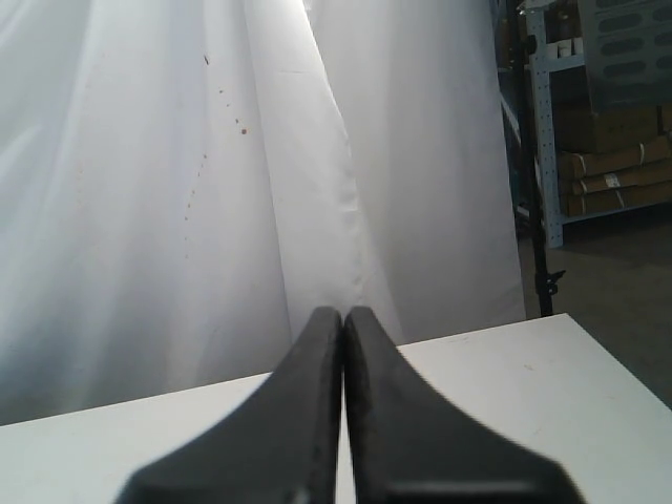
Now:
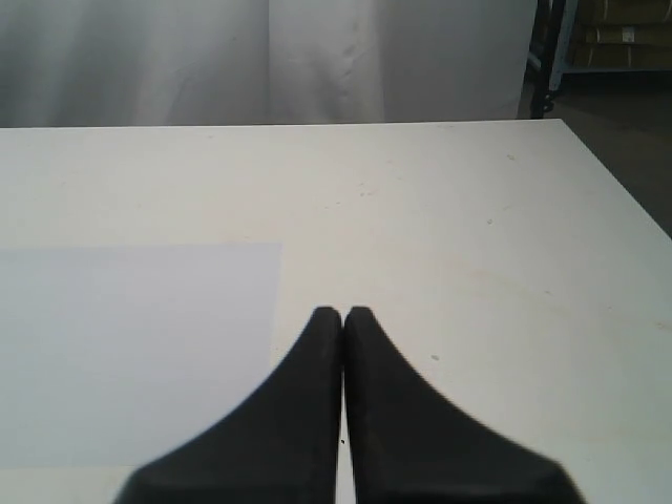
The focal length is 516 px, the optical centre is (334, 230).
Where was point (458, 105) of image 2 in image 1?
[467, 302]
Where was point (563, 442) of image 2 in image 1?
out of view
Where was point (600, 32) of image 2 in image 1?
[584, 183]
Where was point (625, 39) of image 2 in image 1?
[610, 185]
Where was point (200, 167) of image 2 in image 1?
hidden
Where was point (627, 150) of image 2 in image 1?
[649, 287]
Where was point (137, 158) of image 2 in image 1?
[175, 429]
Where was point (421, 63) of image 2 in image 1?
[424, 274]
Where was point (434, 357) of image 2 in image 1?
out of view
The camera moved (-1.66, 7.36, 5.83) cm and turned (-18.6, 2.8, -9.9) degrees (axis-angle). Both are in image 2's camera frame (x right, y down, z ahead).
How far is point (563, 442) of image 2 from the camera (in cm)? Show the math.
Same point in image 1: out of view, so can't triangulate
Estimated depth ~ 29.8 cm
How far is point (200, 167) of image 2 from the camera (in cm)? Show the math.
Same point in image 1: hidden, so can't triangulate
Estimated depth ~ 57.4 cm
